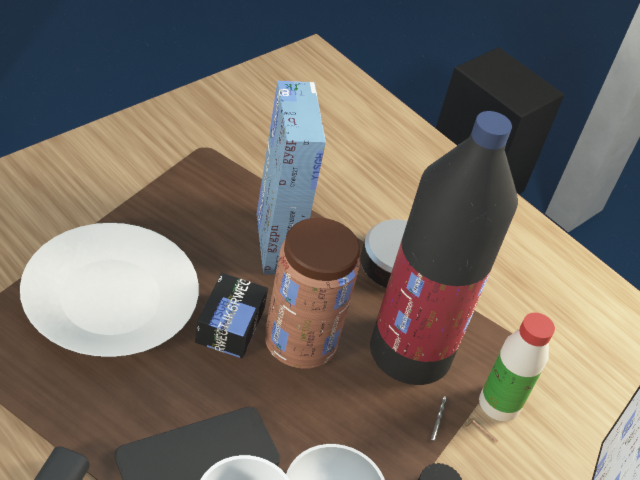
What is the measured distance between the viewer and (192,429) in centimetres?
93.2

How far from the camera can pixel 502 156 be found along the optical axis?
33.03 inches

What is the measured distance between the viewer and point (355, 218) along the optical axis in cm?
117.2

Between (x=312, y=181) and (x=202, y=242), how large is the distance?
0.583 ft

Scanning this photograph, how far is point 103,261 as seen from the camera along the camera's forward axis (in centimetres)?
106.0

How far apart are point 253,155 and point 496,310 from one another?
0.35 m

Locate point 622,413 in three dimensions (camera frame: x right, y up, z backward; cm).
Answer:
(25.1, -14.4, -83.0)

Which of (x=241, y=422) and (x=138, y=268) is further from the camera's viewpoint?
(x=138, y=268)

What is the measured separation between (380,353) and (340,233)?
5.89 inches

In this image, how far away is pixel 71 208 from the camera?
1113mm

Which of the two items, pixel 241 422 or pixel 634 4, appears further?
pixel 634 4

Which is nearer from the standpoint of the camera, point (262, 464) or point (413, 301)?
point (262, 464)

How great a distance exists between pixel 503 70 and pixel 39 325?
1.67 m

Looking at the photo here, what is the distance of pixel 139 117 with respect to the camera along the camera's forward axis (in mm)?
1234

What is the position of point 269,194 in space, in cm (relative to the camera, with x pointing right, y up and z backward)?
(-5.3, 4.8, -105.1)

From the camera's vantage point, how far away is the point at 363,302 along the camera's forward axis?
1.08 metres

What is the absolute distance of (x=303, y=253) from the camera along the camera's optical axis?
35.90 inches
